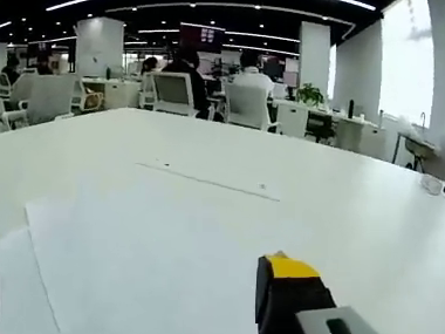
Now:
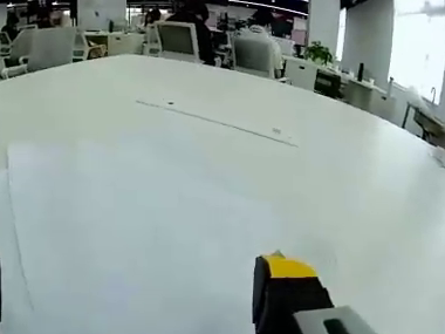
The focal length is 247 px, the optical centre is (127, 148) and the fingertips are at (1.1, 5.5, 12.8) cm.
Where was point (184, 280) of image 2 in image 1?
[185, 314]
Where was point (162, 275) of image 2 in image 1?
[166, 311]
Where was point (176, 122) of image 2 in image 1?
[172, 183]
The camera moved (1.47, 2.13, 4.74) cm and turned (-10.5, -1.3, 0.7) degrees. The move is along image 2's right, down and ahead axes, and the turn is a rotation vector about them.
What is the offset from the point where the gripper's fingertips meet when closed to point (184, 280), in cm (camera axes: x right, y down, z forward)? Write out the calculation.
Match in image 1: (185, 314)
Lens distortion: too large to triangulate
Depth ≈ 14.0 cm
Right of the camera ≈ 3.7 cm
Down from the camera ≈ 8.5 cm
Offset = (right, down, depth) − fingertips = (3.7, 8.5, 14.0) − (1.1, 5.5, 12.8) = (2.6, 3.0, 1.2) cm
Between the fingers? no
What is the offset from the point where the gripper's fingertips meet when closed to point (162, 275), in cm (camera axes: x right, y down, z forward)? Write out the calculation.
Match in image 1: (166, 311)
Lens distortion: too large to triangulate
Depth ≈ 14.4 cm
Right of the camera ≈ 2.3 cm
Down from the camera ≈ 8.3 cm
Offset = (right, down, depth) − fingertips = (2.3, 8.3, 14.4) − (1.1, 5.5, 12.8) = (1.2, 2.8, 1.6) cm
Between the fingers? no
